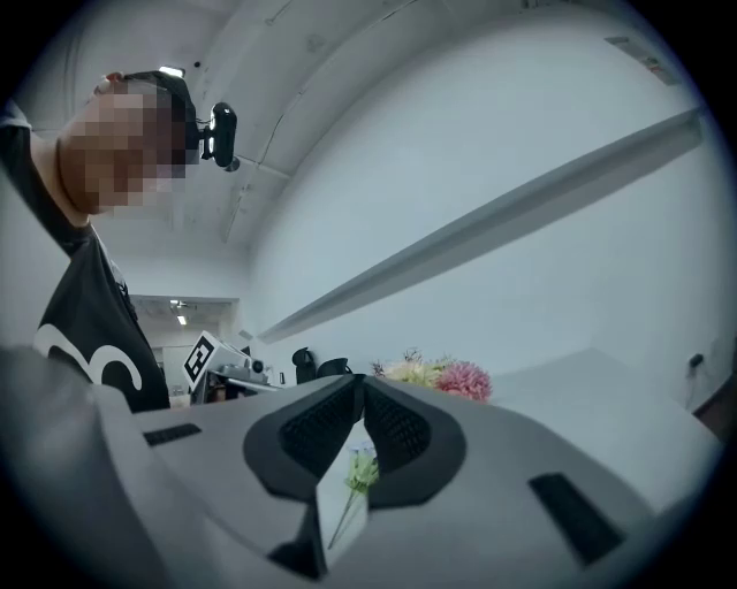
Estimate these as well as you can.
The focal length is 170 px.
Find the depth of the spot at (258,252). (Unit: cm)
230.0 cm

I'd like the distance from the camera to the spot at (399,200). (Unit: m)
0.865 m

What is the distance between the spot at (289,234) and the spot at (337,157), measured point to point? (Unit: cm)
87.4 cm

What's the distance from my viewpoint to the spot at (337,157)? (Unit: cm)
122.6 cm

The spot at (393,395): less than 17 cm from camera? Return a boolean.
True

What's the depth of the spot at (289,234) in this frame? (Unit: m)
1.666 m

